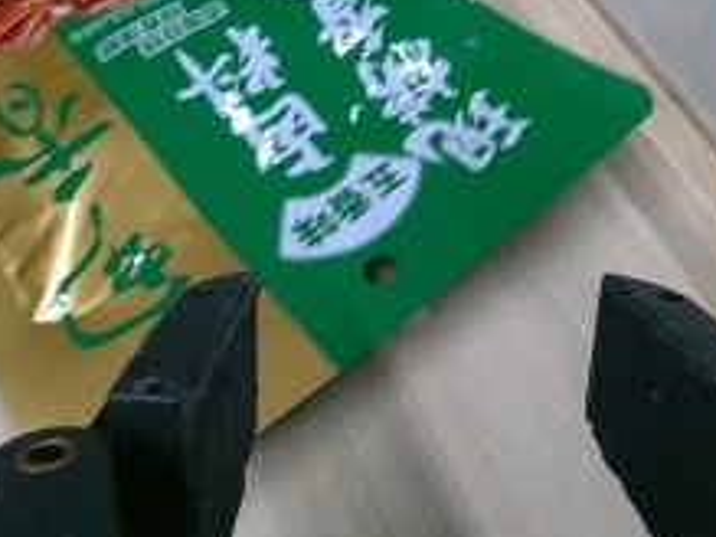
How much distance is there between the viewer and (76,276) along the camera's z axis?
169mm

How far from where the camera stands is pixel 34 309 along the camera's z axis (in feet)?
0.546

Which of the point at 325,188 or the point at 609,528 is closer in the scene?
the point at 609,528

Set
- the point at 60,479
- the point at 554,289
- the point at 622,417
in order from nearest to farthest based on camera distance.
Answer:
the point at 60,479 → the point at 622,417 → the point at 554,289

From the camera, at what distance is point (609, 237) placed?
0.585 ft

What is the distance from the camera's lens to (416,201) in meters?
0.169

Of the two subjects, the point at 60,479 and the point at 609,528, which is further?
the point at 609,528

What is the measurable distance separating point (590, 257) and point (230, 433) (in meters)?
0.119

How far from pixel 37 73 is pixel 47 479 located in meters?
0.160

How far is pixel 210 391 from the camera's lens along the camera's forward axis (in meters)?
0.075

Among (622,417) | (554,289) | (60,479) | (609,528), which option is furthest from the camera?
(554,289)

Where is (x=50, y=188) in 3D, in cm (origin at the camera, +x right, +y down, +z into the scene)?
(-7.8, -2.0, 17.9)

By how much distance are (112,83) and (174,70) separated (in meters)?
0.017

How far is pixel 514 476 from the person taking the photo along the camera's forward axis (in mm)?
151

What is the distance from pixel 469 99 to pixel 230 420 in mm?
120

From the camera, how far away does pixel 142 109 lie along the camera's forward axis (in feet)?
0.611

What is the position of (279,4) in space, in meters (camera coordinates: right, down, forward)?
(-0.022, -0.074, 0.201)

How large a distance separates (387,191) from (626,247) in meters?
0.062

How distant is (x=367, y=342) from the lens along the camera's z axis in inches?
6.13

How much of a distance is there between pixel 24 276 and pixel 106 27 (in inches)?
2.97

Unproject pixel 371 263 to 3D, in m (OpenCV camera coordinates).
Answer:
(0.003, -0.001, 0.163)

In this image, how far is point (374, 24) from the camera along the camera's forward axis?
19.4 cm

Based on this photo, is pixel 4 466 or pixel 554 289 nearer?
pixel 4 466
